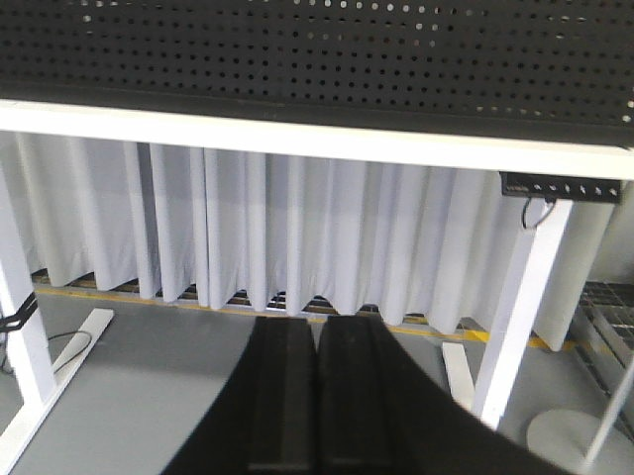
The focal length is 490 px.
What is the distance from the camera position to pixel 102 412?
1218 mm

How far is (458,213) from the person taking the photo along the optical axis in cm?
134.8

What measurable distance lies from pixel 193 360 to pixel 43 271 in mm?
664

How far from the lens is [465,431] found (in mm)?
72

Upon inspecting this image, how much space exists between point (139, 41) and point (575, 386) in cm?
142.3

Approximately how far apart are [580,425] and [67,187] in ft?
5.088

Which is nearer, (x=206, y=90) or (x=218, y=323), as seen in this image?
(x=206, y=90)

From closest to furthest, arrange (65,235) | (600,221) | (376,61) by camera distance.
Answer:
1. (376,61)
2. (600,221)
3. (65,235)

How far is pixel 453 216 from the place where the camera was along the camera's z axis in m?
1.360

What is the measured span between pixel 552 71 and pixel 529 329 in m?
0.591

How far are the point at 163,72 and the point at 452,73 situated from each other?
12.46 inches

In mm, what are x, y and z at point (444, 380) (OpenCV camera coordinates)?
(351, 436, 1360)

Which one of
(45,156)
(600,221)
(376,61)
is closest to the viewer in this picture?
(376,61)

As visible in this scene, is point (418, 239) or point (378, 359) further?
point (418, 239)

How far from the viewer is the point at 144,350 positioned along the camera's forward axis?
4.626 ft

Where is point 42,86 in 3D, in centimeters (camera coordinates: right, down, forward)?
(-31.5, -15.7, 56.8)

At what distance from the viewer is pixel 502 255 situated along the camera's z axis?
1.429 meters

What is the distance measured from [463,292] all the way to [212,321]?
0.774 m

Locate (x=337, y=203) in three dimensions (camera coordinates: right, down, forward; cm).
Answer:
(5.9, -5.5, 139.7)

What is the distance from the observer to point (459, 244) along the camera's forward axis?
4.548 ft

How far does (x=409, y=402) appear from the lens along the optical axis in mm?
80

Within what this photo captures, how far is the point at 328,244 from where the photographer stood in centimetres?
148.7

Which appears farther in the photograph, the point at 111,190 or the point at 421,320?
the point at 421,320
